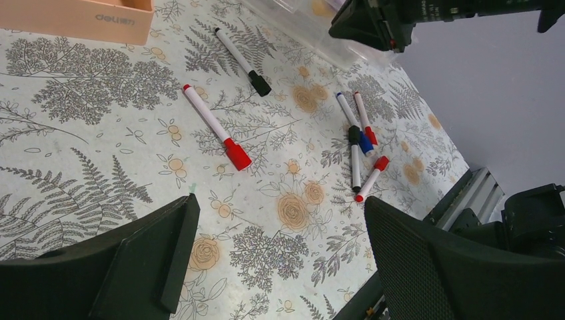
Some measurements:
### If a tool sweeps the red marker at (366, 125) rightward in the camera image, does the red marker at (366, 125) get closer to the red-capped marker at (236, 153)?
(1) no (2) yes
(1)

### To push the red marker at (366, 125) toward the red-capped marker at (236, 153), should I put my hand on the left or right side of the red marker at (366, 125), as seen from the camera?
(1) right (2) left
(1)

